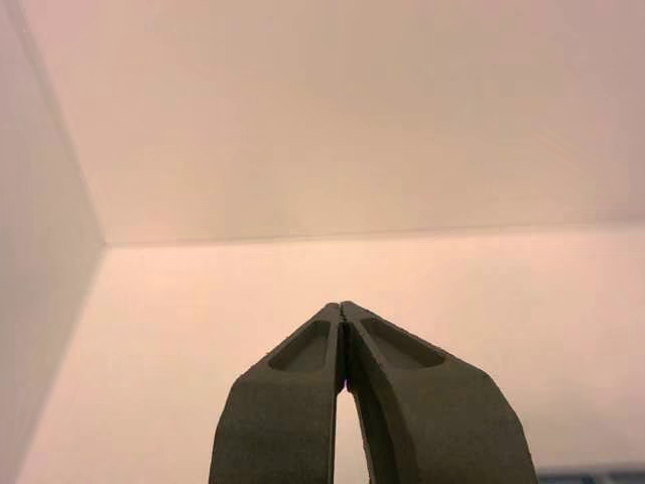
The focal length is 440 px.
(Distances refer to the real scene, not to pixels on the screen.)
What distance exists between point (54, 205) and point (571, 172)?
70.1 centimetres

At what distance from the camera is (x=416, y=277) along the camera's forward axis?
61.9 cm

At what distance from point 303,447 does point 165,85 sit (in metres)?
0.52

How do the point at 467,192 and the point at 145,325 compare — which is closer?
the point at 145,325

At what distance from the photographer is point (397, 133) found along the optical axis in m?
0.57

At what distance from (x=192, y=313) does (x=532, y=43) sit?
1.735 feet

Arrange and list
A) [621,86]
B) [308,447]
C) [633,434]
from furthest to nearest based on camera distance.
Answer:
1. [621,86]
2. [633,434]
3. [308,447]

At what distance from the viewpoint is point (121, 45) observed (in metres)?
0.48

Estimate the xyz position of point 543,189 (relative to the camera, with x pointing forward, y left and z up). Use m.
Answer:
(0.654, -0.328, 0.079)

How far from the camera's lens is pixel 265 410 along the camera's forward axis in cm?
7.4

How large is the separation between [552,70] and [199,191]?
47.6cm

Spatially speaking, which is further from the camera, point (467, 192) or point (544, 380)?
point (467, 192)

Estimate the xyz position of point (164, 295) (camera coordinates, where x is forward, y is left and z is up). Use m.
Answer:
(0.586, 0.214, -0.073)

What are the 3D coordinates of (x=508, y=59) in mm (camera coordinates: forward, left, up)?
(523, -221, 216)

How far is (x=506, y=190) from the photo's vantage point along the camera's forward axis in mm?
648

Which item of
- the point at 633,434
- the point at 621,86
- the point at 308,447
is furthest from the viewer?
the point at 621,86

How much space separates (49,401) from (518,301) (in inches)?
23.15

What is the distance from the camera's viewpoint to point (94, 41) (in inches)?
18.60

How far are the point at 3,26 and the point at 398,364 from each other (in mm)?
561

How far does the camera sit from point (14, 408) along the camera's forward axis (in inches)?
16.79

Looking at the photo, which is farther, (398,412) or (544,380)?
(544,380)

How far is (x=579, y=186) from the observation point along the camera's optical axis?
2.155 feet

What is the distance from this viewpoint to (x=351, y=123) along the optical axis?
0.56m
